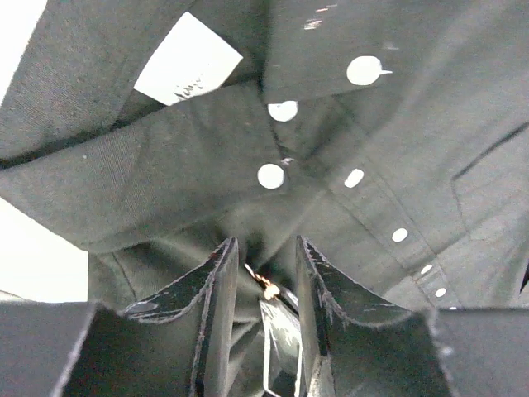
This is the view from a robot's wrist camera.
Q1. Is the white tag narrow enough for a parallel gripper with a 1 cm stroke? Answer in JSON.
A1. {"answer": false}

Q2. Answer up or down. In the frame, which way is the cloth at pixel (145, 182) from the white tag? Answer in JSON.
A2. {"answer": "down"}

